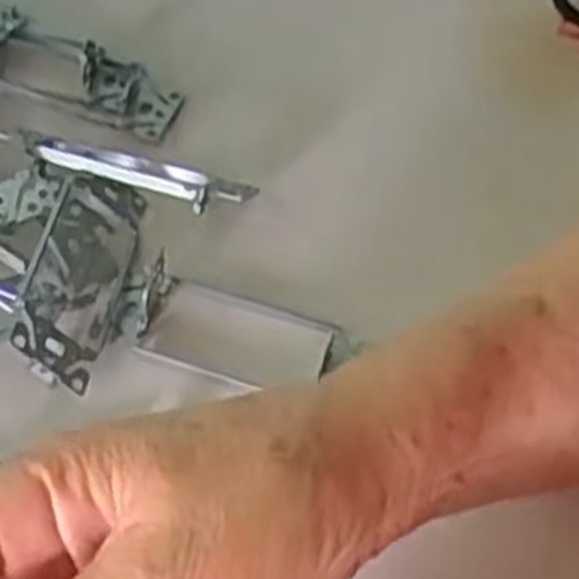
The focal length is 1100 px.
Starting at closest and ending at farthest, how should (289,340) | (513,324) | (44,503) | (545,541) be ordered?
(44,503) → (513,324) → (545,541) → (289,340)

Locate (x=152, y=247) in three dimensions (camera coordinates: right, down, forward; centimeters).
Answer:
(-5.4, -1.6, 43.0)

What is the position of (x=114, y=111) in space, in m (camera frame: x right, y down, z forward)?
(-0.074, -0.074, 0.464)

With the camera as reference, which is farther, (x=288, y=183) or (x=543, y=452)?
(x=288, y=183)

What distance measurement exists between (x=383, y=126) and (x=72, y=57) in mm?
141

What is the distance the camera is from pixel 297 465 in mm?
257

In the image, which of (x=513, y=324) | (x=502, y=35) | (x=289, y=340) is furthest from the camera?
(x=502, y=35)

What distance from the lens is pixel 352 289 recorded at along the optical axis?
16.95 inches

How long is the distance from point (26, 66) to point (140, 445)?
28.3 cm

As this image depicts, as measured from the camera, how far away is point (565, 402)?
316 mm

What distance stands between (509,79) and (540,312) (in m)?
0.212

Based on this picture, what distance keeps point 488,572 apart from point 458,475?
56 mm

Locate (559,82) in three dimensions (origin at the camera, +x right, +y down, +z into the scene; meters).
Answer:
(0.120, -0.092, 0.506)

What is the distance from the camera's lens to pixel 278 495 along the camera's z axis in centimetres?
25.2

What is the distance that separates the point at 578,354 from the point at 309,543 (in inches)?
4.23

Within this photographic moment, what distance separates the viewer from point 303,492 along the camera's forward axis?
0.255m

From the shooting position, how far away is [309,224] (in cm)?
44.9

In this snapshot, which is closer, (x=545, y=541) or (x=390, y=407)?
(x=390, y=407)

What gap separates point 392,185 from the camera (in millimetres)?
477

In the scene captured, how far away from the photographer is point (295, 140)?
1.576 feet

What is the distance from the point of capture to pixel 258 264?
0.426 m

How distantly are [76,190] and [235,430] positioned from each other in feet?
0.608

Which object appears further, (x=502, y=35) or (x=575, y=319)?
(x=502, y=35)
